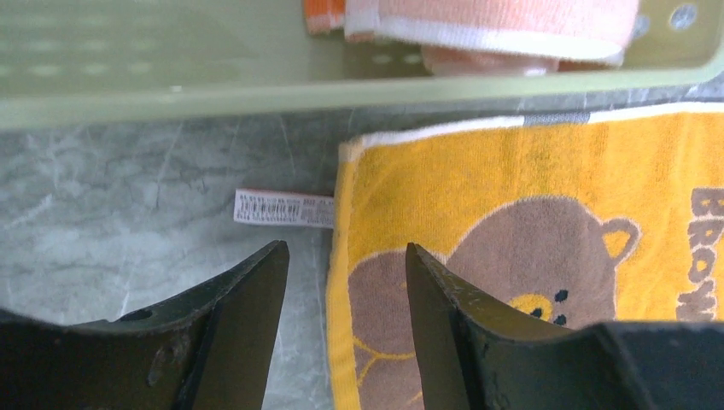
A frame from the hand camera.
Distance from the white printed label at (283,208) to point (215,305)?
~3.8 inches
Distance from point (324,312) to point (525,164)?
~5.5 inches
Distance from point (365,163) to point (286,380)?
~4.9 inches
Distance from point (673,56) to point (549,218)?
~4.3 inches
